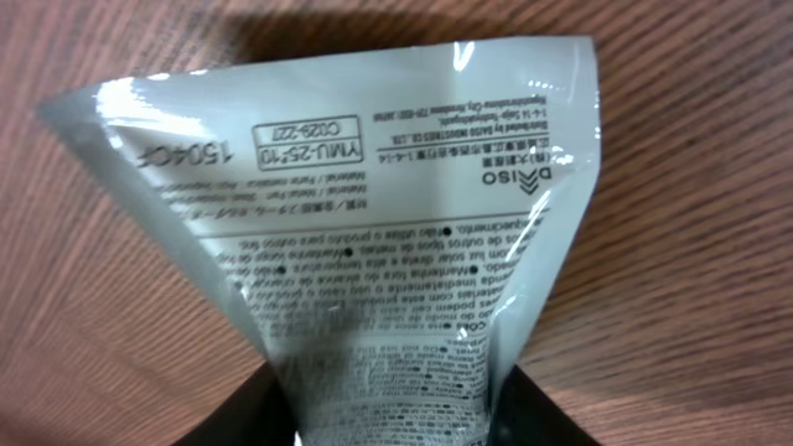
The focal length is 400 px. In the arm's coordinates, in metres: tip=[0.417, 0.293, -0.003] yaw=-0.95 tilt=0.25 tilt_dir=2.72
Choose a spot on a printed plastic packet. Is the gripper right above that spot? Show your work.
Printed plastic packet: at (356, 186)
Spot straight below the gripper: (391, 369)
Offset right in the picture ≈ -0.004 m
Offset up in the picture ≈ 0.051 m
Picture right, in the arm's axes = (cos(yaw), sin(yaw)) = (cos(-0.95), sin(-0.95)) = (0.582, -0.813)
Picture up, in the arm's axes = (-sin(yaw), cos(yaw)) = (0.813, 0.582)
Move = offset right · picture right + offset up · picture up = -0.004 · (0.582, -0.813) + 0.051 · (0.813, 0.582) = (0.039, 0.033) m
New position = tip + move = (0.417, 0.293) + (0.039, 0.033) = (0.456, 0.326) m
Length of the move = √(0.039² + 0.033²) = 0.051 m
Lined up (within 0.02 m)? 0.051 ≥ 0.02, so no
